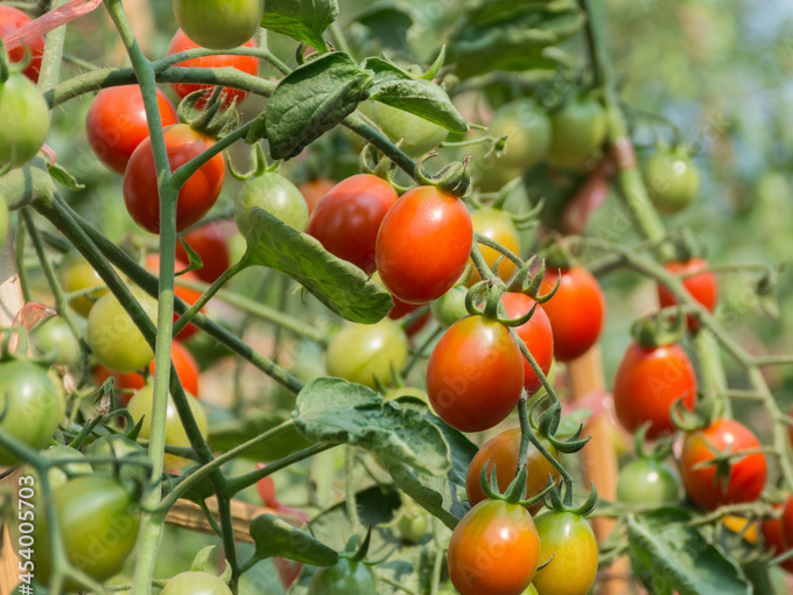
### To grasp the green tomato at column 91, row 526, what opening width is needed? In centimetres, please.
It's about 3.5 cm across.

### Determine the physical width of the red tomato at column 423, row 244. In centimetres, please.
Probably around 3.0 cm.

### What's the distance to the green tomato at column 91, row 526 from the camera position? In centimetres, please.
Somewhere near 43.6 cm.

